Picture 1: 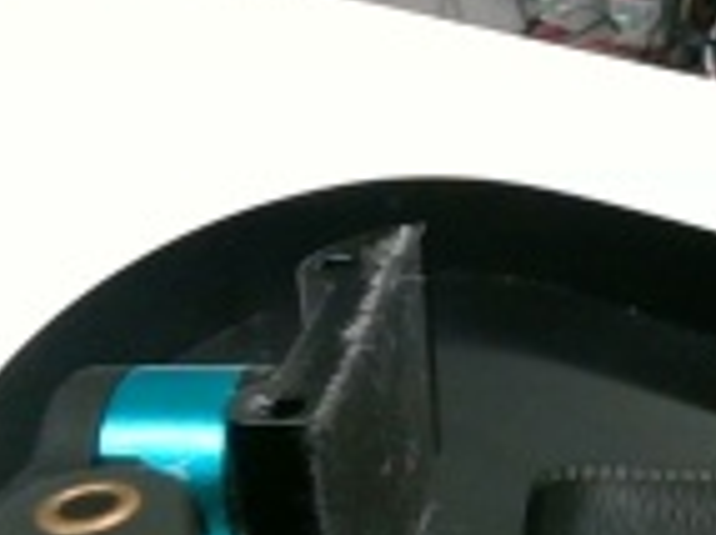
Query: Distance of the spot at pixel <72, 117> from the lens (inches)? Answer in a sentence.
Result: The picture puts the spot at pixel <72, 117> at a depth of 14.9 inches.
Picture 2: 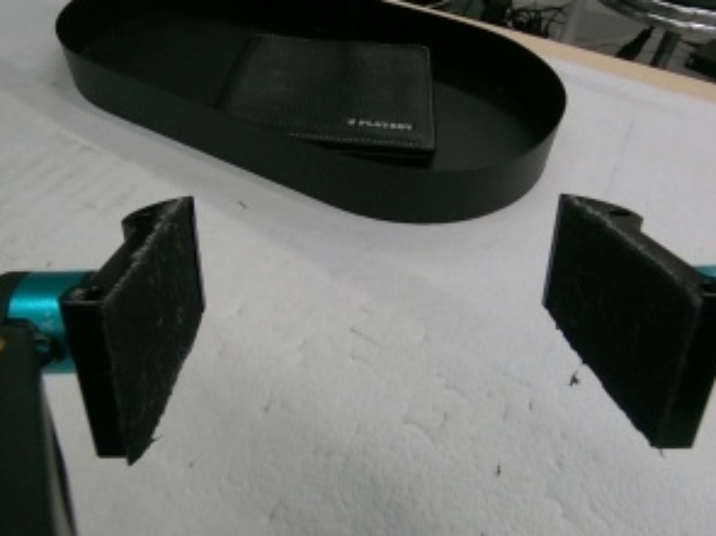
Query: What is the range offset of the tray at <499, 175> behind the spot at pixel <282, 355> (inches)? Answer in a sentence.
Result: Taking the spot at pixel <282, 355> as the reference, the tray at <499, 175> is farther away by 1.6 inches.
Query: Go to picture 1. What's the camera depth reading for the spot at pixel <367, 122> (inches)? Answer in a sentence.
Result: The spot at pixel <367, 122> has a depth from the camera of 13.6 inches.
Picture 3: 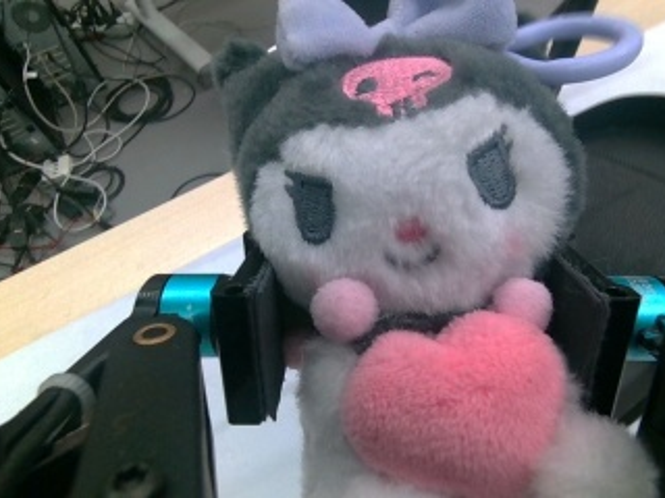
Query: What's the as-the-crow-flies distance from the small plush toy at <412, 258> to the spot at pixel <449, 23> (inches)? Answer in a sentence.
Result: A straight line from the small plush toy at <412, 258> to the spot at pixel <449, 23> would be 2.0 inches long.
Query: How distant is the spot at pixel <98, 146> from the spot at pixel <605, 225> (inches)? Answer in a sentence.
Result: From the spot at pixel <605, 225> to the spot at pixel <98, 146> it is 54.5 inches.
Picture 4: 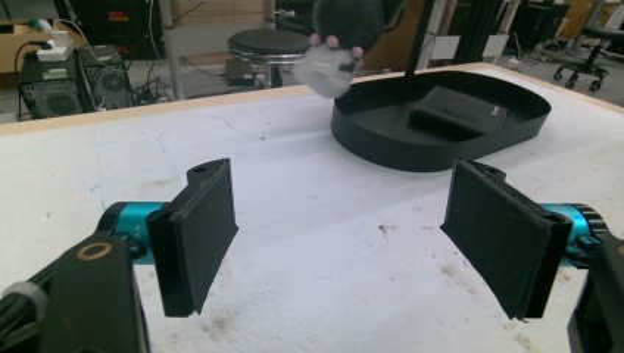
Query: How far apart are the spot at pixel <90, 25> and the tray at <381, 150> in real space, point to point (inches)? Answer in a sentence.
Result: The vector from the spot at pixel <90, 25> to the tray at <381, 150> has a length of 105.6 inches.
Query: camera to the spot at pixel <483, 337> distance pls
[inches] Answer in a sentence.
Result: The estimated depth of the spot at pixel <483, 337> from the camera is 6.7 inches.
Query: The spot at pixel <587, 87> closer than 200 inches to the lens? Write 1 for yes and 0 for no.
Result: 1
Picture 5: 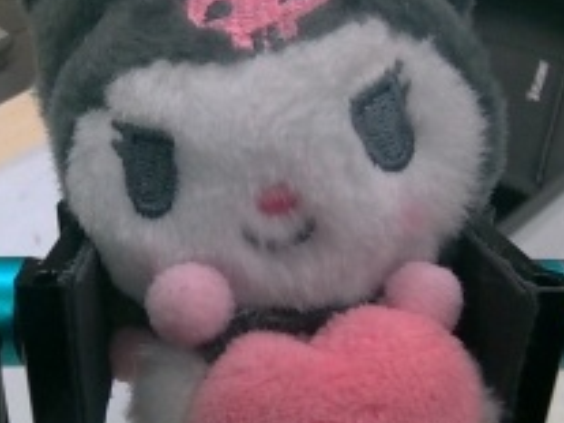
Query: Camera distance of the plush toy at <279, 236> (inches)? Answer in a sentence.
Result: The plush toy at <279, 236> has a depth from the camera of 3.2 inches.
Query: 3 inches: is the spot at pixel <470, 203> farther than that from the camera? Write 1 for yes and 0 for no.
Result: 1
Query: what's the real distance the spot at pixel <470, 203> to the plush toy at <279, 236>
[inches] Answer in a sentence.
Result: The vector from the spot at pixel <470, 203> to the plush toy at <279, 236> has a length of 1.2 inches.
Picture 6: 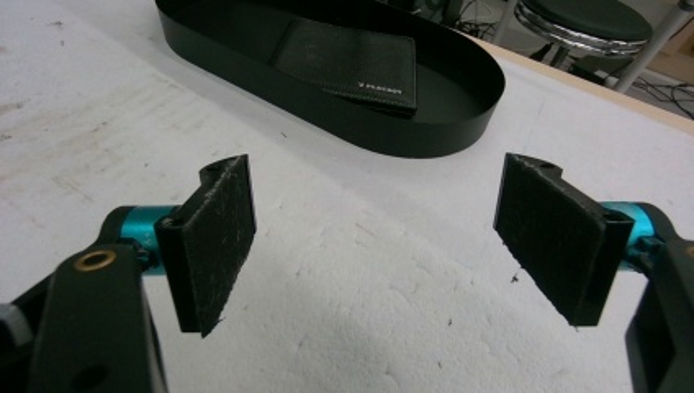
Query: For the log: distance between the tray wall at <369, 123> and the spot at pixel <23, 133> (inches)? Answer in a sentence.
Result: The estimated distance from the spot at pixel <23, 133> to the tray wall at <369, 123> is 8.0 inches.
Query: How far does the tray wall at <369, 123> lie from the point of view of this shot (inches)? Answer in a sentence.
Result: The picture puts the tray wall at <369, 123> at a depth of 8.7 inches.
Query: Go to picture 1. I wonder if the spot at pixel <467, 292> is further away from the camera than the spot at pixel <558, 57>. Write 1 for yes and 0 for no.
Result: 0
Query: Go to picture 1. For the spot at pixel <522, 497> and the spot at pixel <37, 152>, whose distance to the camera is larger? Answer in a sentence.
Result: As for the spot at pixel <522, 497> and the spot at pixel <37, 152>, the farther away is the spot at pixel <37, 152>.
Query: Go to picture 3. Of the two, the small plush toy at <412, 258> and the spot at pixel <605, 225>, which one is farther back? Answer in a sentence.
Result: Between the small plush toy at <412, 258> and the spot at pixel <605, 225>, the object deeper in the scene is the spot at pixel <605, 225>.
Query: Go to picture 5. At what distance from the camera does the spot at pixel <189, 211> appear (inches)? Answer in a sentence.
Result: The spot at pixel <189, 211> appears at a camera distance of 3.2 inches.
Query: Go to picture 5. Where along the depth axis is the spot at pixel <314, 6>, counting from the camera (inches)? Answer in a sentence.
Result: Looking through the camera, the spot at pixel <314, 6> is about 3.3 inches away.
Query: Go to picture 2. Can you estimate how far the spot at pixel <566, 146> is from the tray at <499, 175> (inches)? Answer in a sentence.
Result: The distance separating the tray at <499, 175> and the spot at pixel <566, 146> is roughly 3.3 inches.
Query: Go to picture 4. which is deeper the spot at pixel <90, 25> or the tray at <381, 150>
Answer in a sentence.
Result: Comparing the tray at <381, 150> and the spot at pixel <90, 25>, the more distant object is the spot at pixel <90, 25>.
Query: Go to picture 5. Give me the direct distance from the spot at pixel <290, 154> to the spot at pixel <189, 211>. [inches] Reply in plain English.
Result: Straight-line distance, the spot at pixel <290, 154> to the spot at pixel <189, 211>: 0.6 inches.
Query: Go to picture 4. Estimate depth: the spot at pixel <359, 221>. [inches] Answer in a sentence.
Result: The picture puts the spot at pixel <359, 221> at a depth of 9.4 inches.
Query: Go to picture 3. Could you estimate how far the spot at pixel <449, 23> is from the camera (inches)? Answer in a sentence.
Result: Relative to the camera, the spot at pixel <449, 23> sits at a depth of 3.6 inches.
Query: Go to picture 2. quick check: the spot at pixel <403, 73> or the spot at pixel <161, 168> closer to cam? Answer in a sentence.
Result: Between the spot at pixel <403, 73> and the spot at pixel <161, 168>, the one closer to the camera is the spot at pixel <161, 168>.
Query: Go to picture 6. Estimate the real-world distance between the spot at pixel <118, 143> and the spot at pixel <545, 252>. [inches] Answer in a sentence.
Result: The Euclidean distance from the spot at pixel <118, 143> to the spot at pixel <545, 252> measures 8.9 inches.
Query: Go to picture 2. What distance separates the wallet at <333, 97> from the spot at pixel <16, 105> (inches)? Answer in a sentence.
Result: In the real scene, the wallet at <333, 97> and the spot at pixel <16, 105> are separated by 7.0 inches, point to point.
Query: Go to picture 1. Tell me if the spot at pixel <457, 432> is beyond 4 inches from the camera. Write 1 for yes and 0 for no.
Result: 1
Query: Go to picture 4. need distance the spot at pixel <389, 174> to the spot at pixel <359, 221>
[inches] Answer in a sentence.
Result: The segment joining the spot at pixel <389, 174> and the spot at pixel <359, 221> has a length of 2.9 inches.
